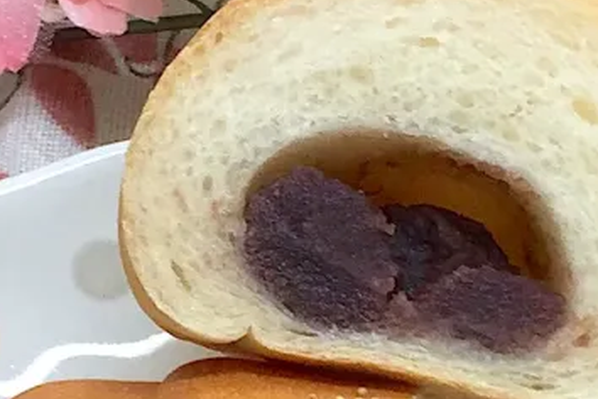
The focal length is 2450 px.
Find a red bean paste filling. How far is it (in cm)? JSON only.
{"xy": [391, 267], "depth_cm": 33.2}
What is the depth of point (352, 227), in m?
0.332
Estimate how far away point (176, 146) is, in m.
0.325
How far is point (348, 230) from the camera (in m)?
0.331
